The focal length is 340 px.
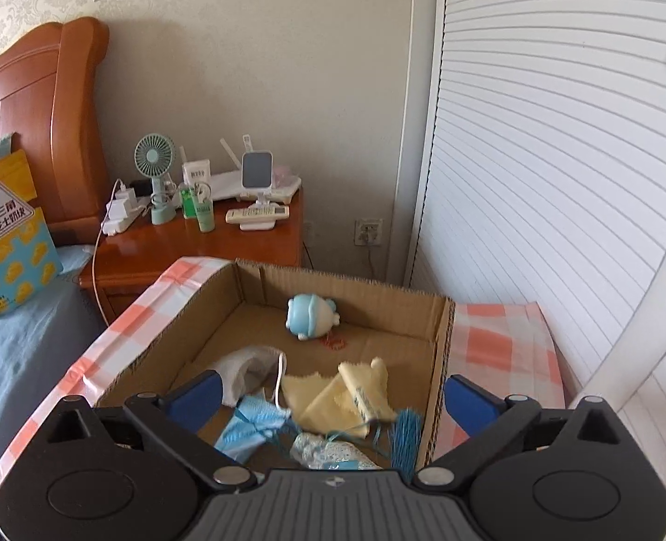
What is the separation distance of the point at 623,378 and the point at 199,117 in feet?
3.271

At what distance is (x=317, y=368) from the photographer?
1.104 feet

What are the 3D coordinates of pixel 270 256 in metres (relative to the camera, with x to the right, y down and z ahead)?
(-0.114, -0.027, 0.635)

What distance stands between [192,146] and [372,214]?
1.825 ft

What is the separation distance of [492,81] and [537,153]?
0.191m

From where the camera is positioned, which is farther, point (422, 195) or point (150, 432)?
point (422, 195)

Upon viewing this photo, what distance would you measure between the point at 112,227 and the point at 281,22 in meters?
0.645

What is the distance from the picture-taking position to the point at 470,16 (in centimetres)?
52.0

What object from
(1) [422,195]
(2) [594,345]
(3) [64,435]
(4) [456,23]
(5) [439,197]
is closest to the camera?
(3) [64,435]

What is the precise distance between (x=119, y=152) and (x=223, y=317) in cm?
76.5

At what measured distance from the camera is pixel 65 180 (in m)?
0.643

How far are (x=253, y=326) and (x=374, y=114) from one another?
700mm

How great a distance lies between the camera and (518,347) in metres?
0.362

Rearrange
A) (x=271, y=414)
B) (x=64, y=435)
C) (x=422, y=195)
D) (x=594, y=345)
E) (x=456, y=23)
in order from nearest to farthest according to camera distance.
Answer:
(x=64, y=435) < (x=271, y=414) < (x=594, y=345) < (x=456, y=23) < (x=422, y=195)

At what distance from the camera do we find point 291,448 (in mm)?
235

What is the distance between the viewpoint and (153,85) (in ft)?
2.419

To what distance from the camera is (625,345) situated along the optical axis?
0.738 ft

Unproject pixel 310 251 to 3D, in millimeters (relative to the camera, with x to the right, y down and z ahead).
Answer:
(-69, -58, 1088)

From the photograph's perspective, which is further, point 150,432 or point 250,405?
point 250,405

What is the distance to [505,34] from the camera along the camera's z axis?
1.394 feet

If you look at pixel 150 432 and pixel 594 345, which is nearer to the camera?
pixel 150 432

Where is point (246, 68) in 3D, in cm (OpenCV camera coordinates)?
(-21.9, -51.7, 75.7)

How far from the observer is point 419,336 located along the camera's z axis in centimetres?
36.8
